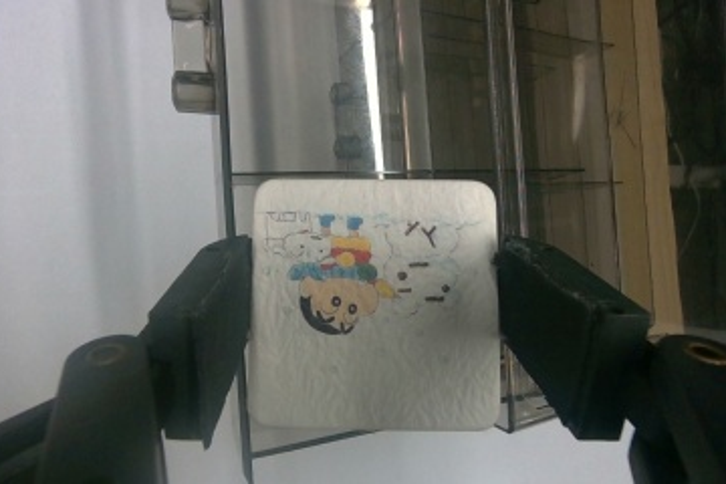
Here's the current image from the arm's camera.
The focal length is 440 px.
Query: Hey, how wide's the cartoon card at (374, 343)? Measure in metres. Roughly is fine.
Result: It measures about 0.05 metres.
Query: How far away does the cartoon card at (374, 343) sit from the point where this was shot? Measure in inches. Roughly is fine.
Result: That's 3 inches.
